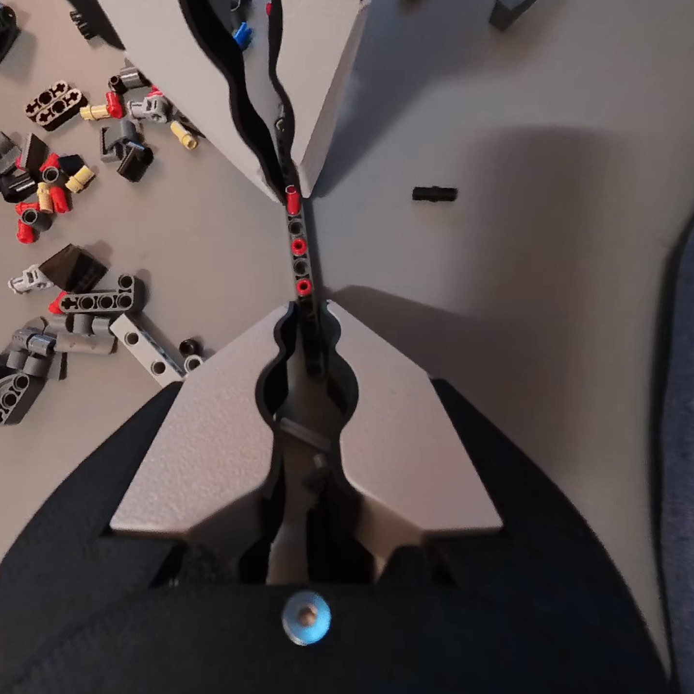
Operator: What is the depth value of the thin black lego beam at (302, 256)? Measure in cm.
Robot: 14.9
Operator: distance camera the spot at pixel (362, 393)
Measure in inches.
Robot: 3.6
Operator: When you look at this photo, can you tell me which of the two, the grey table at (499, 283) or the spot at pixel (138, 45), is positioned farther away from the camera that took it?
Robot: grey table at (499, 283)
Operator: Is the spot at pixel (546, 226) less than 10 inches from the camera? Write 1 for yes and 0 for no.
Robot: 1
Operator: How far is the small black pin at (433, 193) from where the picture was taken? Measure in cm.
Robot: 15.4
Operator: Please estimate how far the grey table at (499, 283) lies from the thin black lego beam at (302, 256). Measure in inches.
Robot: 3.0
